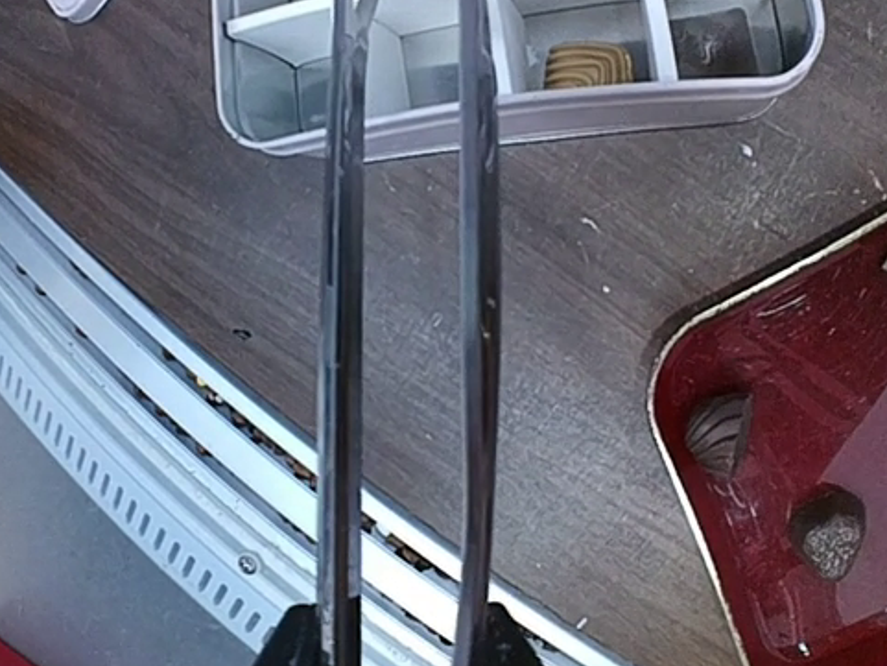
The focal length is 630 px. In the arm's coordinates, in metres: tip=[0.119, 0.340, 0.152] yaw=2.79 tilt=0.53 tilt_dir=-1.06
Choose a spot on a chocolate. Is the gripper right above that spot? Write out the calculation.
Chocolate: pixel (827, 528)
Spot straight below the gripper: (397, 629)
Error right in the image ≈ 0.103 m
Error up in the image ≈ -0.034 m (measured parallel to the ground, though from here the point appears above the landing spot)
Image right, in the arm's axes = (cos(yaw), sin(yaw)) = (cos(2.79), sin(2.79)) = (-0.939, 0.344)
Image up, in the arm's axes = (-sin(yaw), cos(yaw)) = (-0.344, -0.939)
Move = error right × image right + error up × image up = 0.103 × (-0.939, 0.344) + (-0.034) × (-0.344, -0.939) = (-0.085, 0.067) m
Target = tip + move = (0.119, 0.340) + (-0.085, 0.067) = (0.034, 0.407) m
Length of the move = √((-0.085)² + 0.067²) = 0.108 m
Lined up (within 0.02 m)? 0.108 ≥ 0.02, so no
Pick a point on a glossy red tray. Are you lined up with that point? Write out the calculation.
Glossy red tray: pixel (839, 349)
Spot straight below the gripper: (397, 629)
Error right in the image ≈ 0.102 m
Error up in the image ≈ 0.026 m
Image right, in the arm's axes = (cos(yaw), sin(yaw)) = (cos(2.79), sin(2.79)) = (-0.939, 0.344)
Image up, in the arm's axes = (-sin(yaw), cos(yaw)) = (-0.344, -0.939)
Move = error right × image right + error up × image up = 0.102 × (-0.939, 0.344) + 0.026 × (-0.344, -0.939) = (-0.105, 0.011) m
Target = tip + move = (0.119, 0.340) + (-0.105, 0.011) = (0.014, 0.351) m
Length of the move = √((-0.105)² + 0.011²) = 0.106 m
Lined up (within 0.02 m)? 0.106 ≥ 0.02, so no
